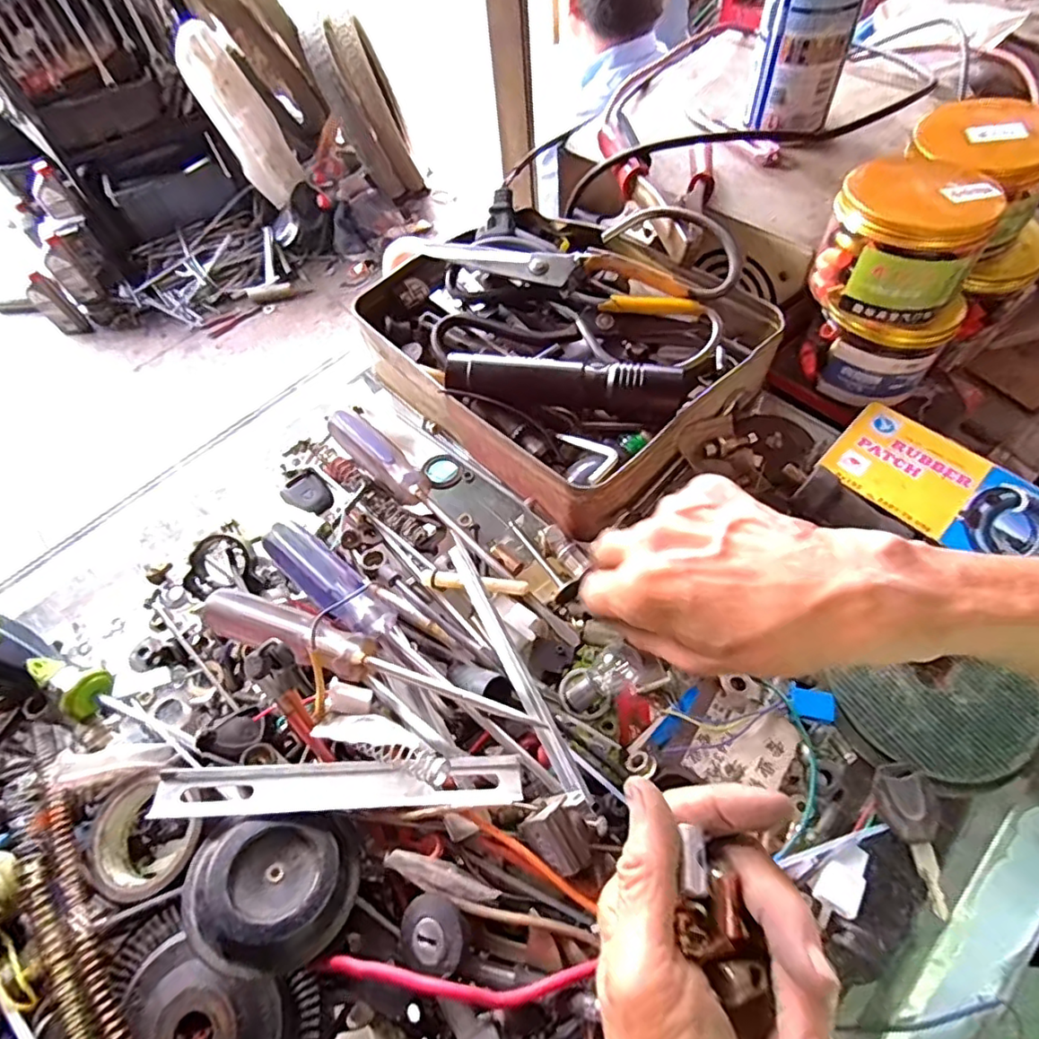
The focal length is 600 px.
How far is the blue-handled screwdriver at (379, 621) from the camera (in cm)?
31.6
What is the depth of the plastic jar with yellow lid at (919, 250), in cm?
36.0
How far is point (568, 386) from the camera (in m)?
0.38
